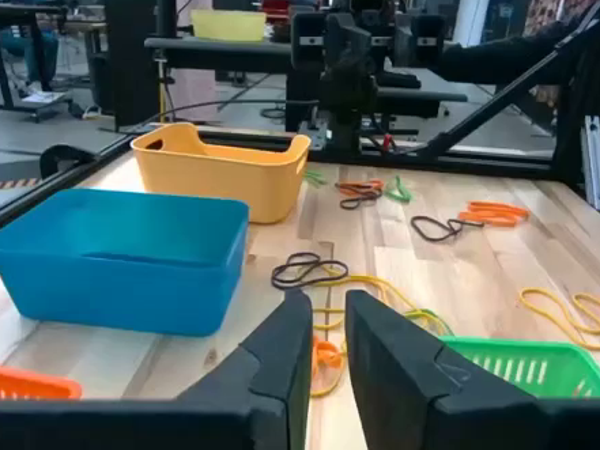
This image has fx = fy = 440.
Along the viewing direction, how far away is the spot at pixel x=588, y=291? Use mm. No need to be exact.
428 millimetres
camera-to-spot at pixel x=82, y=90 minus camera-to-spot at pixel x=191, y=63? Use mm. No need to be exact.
3689 millimetres
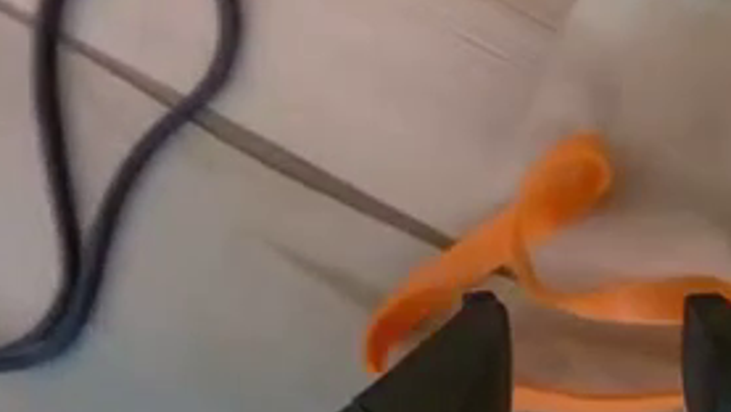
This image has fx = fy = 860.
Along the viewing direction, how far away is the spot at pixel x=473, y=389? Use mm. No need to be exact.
77 millimetres
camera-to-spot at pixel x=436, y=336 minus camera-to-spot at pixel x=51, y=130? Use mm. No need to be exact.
-51 millimetres
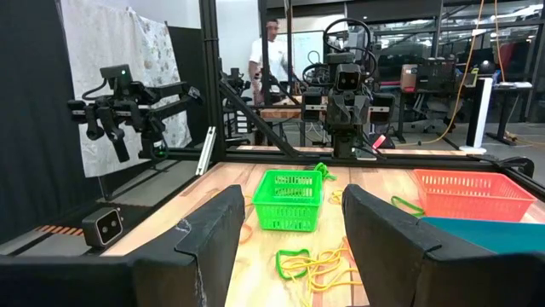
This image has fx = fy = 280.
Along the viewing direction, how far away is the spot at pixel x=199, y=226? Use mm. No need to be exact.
70 millimetres
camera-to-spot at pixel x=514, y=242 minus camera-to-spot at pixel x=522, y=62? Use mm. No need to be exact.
-3464 millimetres
